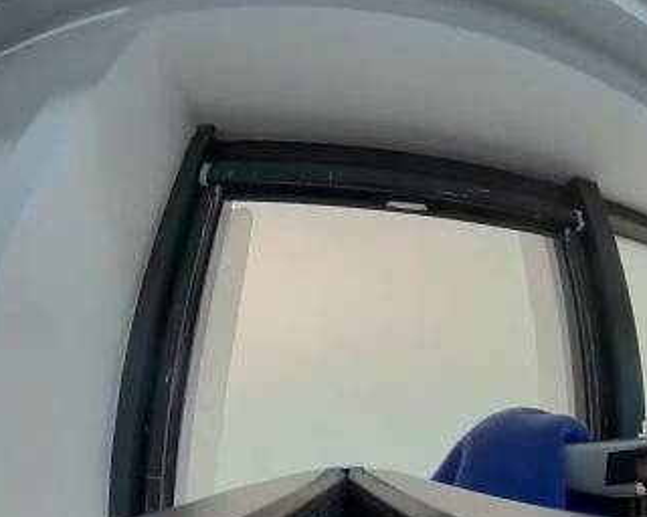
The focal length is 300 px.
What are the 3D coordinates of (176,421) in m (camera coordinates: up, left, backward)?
(-0.259, 0.248, -0.433)

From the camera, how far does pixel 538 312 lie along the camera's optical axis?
1.944ft

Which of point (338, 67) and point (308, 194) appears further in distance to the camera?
point (308, 194)

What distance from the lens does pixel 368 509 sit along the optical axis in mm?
76

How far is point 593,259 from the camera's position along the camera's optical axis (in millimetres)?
554

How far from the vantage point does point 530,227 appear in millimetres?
615

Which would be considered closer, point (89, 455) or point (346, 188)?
point (89, 455)

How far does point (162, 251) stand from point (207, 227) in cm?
10.3

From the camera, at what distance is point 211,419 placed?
19.16 inches

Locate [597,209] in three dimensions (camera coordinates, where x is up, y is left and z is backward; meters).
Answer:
(0.153, -0.664, -0.603)

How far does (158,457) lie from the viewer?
38.2cm

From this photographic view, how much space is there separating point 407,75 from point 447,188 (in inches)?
9.18

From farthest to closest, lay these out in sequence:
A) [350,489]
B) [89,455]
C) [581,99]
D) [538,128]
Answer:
[538,128], [581,99], [89,455], [350,489]

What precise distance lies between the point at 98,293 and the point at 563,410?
0.876 metres

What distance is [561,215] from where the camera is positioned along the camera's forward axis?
1.960 ft

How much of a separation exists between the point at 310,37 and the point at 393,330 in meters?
0.546

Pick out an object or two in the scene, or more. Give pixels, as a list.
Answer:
- cloth [510, 461]

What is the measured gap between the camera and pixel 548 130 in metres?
0.557
